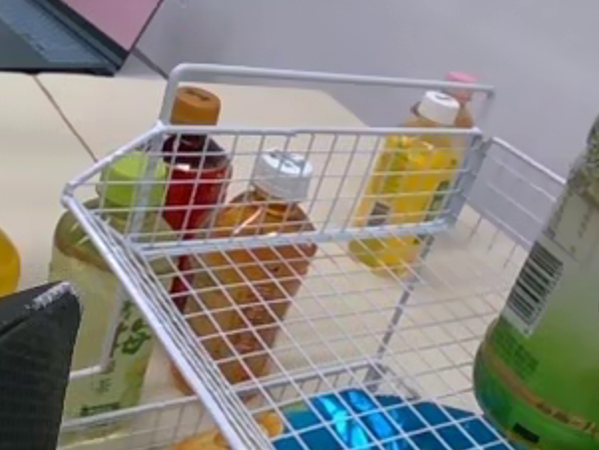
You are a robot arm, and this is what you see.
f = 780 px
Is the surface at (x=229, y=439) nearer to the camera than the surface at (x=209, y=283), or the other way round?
the surface at (x=229, y=439)
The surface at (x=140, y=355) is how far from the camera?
It's 387 millimetres away.
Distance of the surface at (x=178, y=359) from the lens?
That's 213 millimetres.
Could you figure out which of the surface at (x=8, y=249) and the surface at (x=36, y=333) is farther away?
Probably the surface at (x=8, y=249).
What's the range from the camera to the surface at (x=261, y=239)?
Somewhere near 347 millimetres.
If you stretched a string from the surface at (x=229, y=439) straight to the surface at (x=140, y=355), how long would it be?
I'd say 199 millimetres.
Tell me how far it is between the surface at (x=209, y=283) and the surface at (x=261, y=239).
Looks like 68 millimetres.
